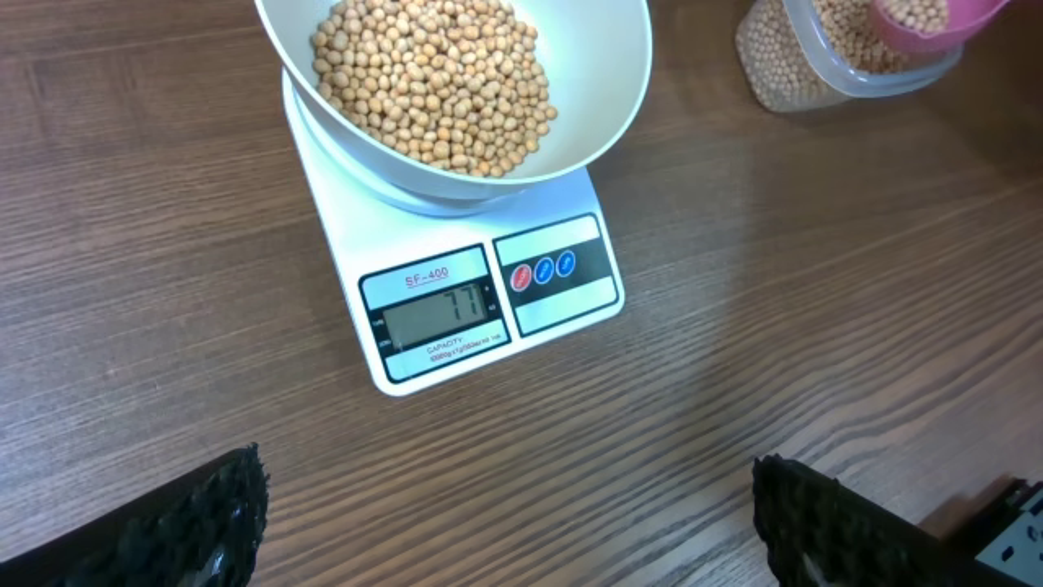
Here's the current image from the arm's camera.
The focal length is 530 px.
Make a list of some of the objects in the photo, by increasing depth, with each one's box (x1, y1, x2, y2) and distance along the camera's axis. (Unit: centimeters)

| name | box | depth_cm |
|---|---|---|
| white bowl | [256, 0, 652, 199] | 26.6 |
| white digital kitchen scale | [282, 72, 624, 396] | 27.0 |
| clear plastic container | [737, 0, 963, 113] | 35.8 |

